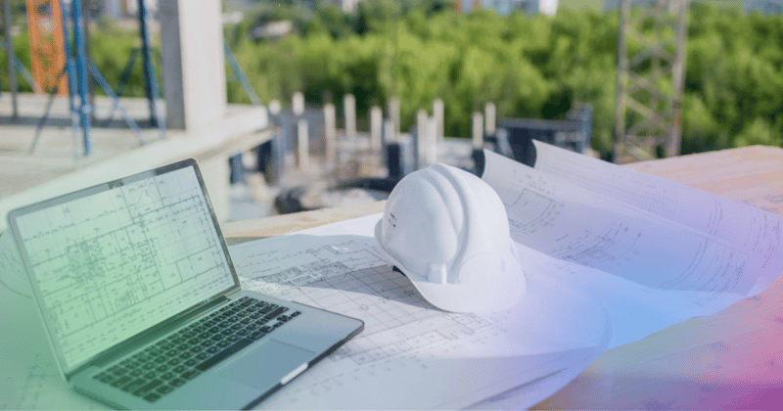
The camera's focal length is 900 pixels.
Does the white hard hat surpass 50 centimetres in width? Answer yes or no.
no
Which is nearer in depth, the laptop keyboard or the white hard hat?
the laptop keyboard
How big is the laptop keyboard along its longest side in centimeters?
25.0 centimetres
